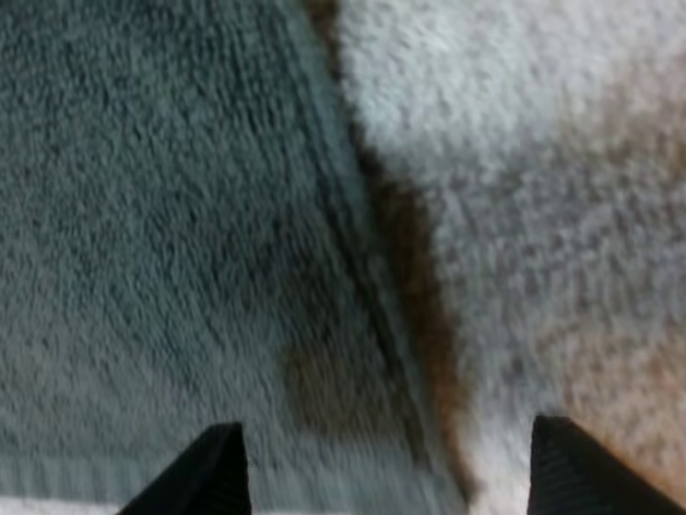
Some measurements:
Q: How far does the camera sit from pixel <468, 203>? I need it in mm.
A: 106 mm.
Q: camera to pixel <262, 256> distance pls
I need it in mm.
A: 127 mm.
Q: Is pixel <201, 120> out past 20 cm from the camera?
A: No.
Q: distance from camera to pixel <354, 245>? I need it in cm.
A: 11.7 cm.
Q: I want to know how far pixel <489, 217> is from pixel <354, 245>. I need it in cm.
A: 2.4 cm.
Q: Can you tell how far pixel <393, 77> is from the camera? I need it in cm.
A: 10.1 cm.
